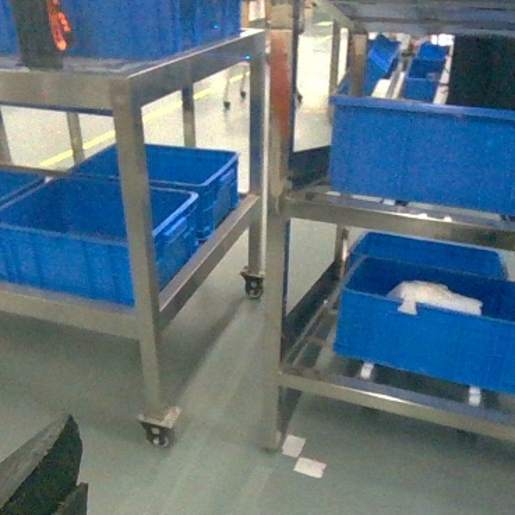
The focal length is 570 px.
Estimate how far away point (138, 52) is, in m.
1.226
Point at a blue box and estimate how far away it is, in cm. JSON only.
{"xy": [507, 162], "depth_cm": 95.4}
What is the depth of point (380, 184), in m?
1.044
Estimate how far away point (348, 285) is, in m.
1.319
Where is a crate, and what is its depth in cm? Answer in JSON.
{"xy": [482, 351], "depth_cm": 120.0}
